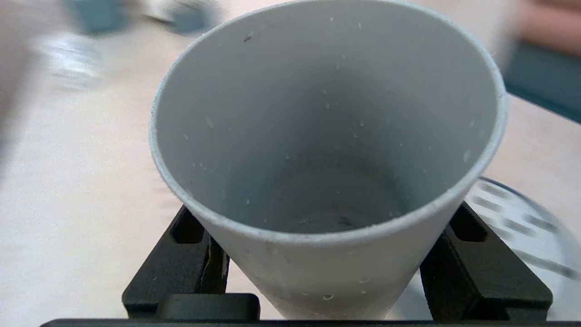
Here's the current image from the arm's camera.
the surface at [241, 284] z distance from camera = 230 mm
the surface at [240, 286] depth from viewpoint = 229 mm
